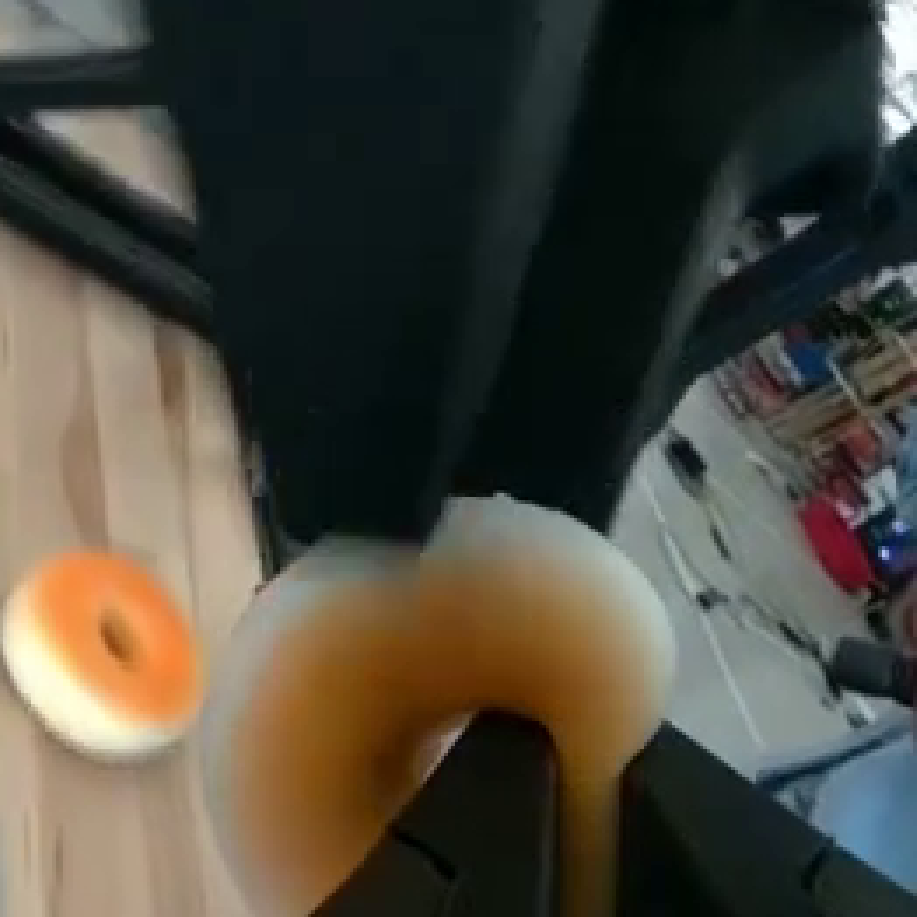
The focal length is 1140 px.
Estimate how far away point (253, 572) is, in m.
0.595
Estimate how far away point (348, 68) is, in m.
0.083
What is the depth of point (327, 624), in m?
0.103
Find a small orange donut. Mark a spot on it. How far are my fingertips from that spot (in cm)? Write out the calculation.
Where the fingertips would meet: pixel (591, 750), depth ~ 11.0 cm
Small orange donut: pixel (99, 638), depth ~ 43.6 cm
Ahead = object depth - fingertip depth = 43.6 - 11.0 = 32.6 cm
Right of the fingertips ~ -15.9 cm
Down from the fingertips ~ 1.4 cm
Total distance = sqrt(ahead**2 + right**2 + down**2) = sqrt(32.6**2 + (-15.9)**2 + 1.4**2) = 36.3 cm
